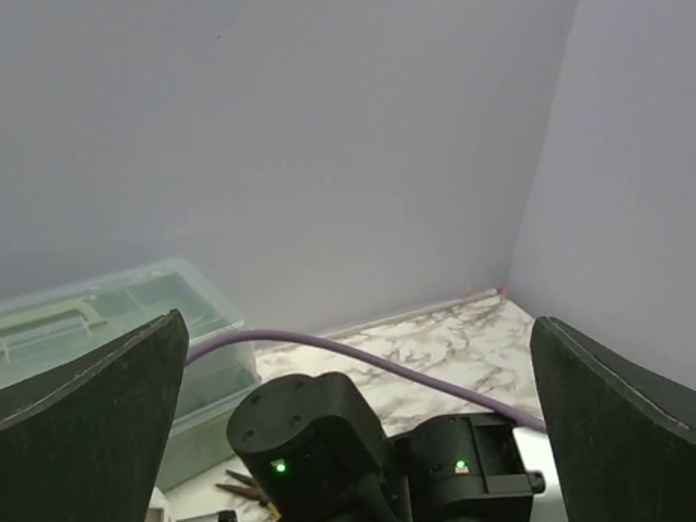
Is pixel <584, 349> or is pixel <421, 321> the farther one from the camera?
Pixel <421, 321>

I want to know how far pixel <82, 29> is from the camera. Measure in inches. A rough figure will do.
Approx. 26 inches

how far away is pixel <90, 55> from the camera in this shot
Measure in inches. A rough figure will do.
Approx. 26 inches

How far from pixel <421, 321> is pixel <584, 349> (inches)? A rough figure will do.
Approx. 39 inches

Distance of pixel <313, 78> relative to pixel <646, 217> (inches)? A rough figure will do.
Approx. 23 inches

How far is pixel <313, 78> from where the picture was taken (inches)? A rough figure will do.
Approx. 32 inches

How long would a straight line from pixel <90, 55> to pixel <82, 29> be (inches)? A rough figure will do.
Approx. 1 inch

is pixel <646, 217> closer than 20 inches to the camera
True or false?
False

